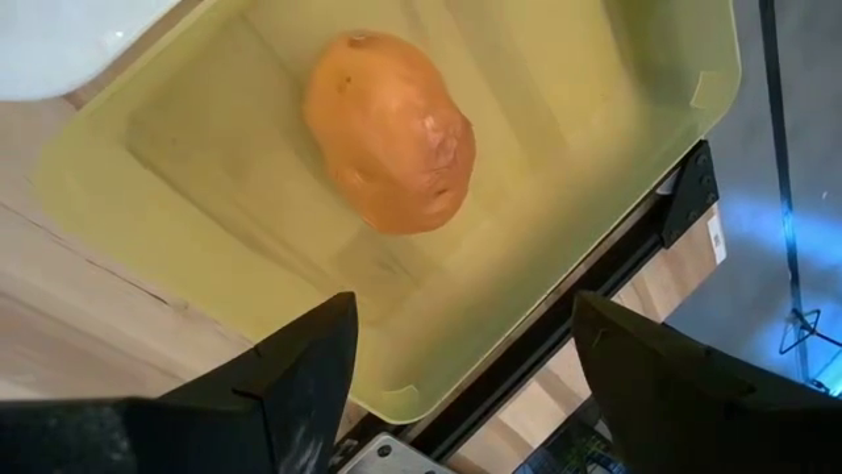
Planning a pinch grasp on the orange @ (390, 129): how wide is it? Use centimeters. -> 6 centimeters
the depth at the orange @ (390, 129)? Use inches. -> Depth: 6 inches.
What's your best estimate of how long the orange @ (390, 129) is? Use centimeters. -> My estimate is 8 centimeters.
